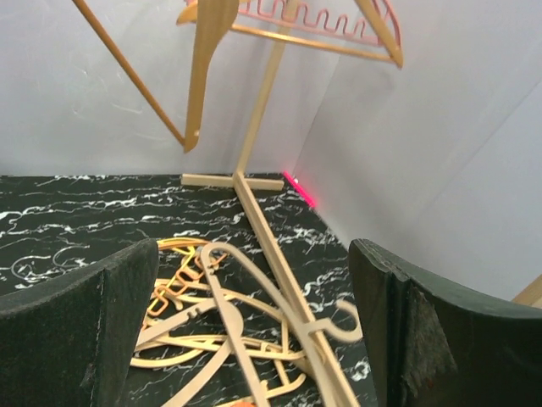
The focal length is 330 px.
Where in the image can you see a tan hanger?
(230, 319)

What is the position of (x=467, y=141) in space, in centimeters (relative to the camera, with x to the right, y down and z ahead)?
(34.9, -11.7, 58.9)

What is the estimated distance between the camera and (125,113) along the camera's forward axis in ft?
2.271

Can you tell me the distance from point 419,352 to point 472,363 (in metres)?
0.021

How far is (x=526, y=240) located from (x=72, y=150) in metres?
0.853

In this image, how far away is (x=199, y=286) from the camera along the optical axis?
546 mm

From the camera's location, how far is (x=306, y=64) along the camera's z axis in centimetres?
80.0

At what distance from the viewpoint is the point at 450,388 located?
74 mm

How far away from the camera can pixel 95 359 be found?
92mm

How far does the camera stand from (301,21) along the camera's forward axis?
63.1cm

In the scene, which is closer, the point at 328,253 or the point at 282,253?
the point at 282,253

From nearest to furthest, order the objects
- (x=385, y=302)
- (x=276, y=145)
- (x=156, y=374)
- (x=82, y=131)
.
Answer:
(x=385, y=302) → (x=156, y=374) → (x=82, y=131) → (x=276, y=145)

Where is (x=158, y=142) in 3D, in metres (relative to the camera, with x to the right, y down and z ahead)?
(-0.260, -0.146, 0.764)

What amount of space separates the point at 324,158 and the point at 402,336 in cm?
81.4

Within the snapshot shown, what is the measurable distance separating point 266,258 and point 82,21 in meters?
0.534

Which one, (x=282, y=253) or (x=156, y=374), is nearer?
(x=156, y=374)

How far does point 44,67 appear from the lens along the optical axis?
58.3cm

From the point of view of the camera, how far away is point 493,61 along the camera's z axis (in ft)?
1.814
